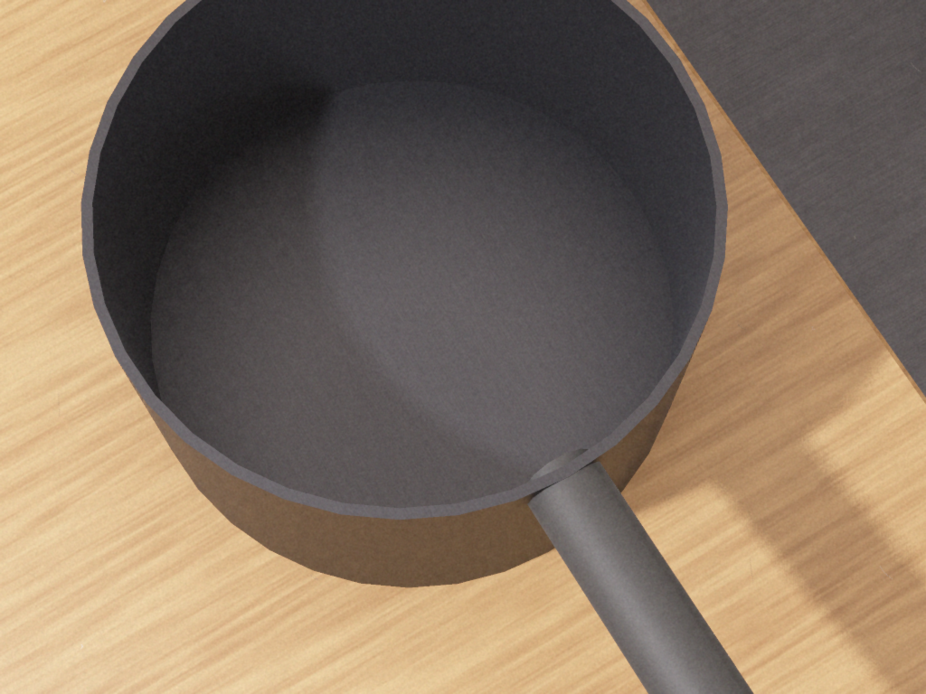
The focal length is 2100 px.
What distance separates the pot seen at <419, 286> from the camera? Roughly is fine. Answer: 25 inches
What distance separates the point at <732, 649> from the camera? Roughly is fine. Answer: 24 inches
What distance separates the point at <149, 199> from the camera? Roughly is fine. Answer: 24 inches
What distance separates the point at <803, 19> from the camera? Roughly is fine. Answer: 56 inches
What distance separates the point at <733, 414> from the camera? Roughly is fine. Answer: 25 inches
